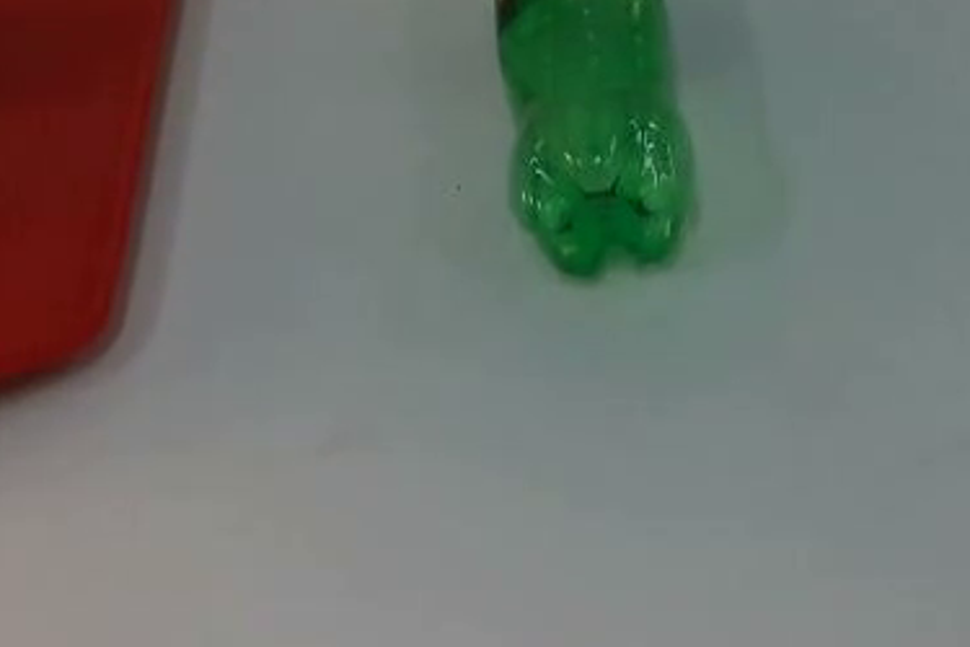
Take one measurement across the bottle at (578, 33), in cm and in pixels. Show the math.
Actual size ≈ 6.1 cm
Endpoints: (497, 42), (665, 25)
Size in pixels = √((665 − 497)² + (42 − 25)²) = 169 px
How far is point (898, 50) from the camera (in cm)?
60.1
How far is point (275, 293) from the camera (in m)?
0.547
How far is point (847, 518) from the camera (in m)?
0.464
